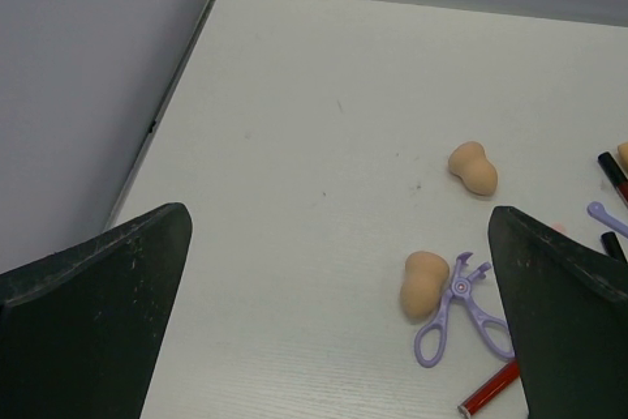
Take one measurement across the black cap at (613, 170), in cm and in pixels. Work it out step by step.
Actual span ≈ 3.4 cm
Edges: (602, 154), (621, 183)
Span in pixels = √((621 − 602)² + (183 − 154)²) = 35 px
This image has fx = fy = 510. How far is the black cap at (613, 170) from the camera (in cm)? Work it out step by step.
Depth = focal length × actual span ÷ span in pixels = 510 × 3.4 ÷ 35 = 49.5 cm
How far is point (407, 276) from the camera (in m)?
0.433
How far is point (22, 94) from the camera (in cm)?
40.5
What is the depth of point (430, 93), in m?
0.580
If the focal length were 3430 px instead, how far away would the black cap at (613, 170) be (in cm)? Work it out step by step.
Depth = focal length × actual span ÷ span in pixels = 3430 × 3.4 ÷ 35 = 333.2 cm
